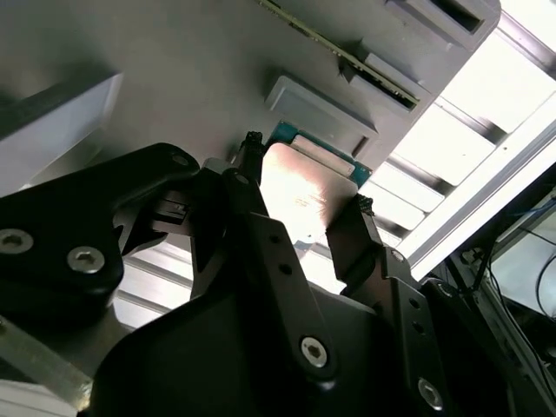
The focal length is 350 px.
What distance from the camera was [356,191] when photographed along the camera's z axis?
0.472ft

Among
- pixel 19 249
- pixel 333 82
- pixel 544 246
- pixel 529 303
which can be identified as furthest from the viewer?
pixel 529 303

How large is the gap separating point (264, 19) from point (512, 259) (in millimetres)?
1301

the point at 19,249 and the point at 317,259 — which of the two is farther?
the point at 317,259

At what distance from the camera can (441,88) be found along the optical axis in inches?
6.65

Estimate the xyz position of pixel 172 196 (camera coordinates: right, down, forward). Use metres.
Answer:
(-0.030, -0.003, 0.101)

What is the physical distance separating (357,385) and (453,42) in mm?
143

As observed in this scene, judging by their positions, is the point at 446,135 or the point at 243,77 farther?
the point at 446,135

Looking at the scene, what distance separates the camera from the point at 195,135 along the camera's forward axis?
0.187 metres

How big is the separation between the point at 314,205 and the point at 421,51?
8.9 cm

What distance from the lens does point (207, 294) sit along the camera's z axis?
0.247 ft

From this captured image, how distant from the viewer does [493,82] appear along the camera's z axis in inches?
6.83

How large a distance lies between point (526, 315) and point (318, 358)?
1769 mm

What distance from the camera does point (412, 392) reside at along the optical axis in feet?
0.210

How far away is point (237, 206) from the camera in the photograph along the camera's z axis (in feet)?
0.314

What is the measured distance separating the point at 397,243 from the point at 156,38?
0.188 m

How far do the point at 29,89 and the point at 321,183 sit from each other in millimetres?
158

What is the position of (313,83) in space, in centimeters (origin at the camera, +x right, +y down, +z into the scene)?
(1.8, -6.1, 17.0)

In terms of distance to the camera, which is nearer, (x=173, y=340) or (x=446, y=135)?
(x=173, y=340)

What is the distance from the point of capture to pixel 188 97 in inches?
6.92

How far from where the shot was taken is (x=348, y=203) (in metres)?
0.147

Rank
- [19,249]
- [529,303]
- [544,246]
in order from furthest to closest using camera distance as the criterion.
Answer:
[529,303], [544,246], [19,249]

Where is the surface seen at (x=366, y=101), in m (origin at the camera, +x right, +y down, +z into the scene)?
(0.045, -0.053, 0.173)
